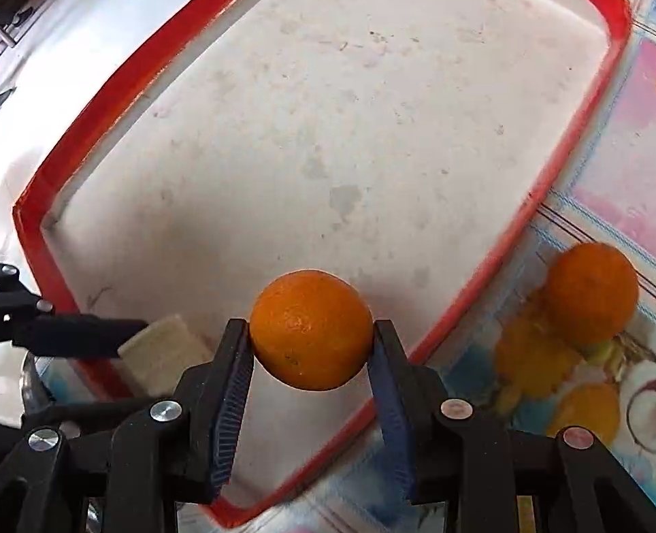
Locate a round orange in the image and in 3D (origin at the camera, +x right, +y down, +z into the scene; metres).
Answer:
[312,329], at (-0.004, 0.016, 0.107)

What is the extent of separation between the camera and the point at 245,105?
198mm

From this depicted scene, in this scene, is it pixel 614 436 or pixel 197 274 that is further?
pixel 197 274

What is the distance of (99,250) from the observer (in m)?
0.20

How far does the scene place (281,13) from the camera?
211mm

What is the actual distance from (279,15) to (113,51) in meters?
1.93

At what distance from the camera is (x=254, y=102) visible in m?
0.20

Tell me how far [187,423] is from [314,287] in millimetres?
50

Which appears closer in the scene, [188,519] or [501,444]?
[501,444]

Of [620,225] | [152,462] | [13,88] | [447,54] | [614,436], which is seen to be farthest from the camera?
[13,88]

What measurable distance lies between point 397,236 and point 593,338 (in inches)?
3.38

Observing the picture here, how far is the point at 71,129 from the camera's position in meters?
0.19

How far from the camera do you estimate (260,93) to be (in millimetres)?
198

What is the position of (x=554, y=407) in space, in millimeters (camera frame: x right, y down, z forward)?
(85, 54, 134)

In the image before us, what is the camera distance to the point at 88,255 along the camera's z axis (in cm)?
19.6

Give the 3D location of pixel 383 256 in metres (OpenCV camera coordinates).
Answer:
(0.022, -0.004, 0.164)

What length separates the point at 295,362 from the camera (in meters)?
0.11

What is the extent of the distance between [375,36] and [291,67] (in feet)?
0.16
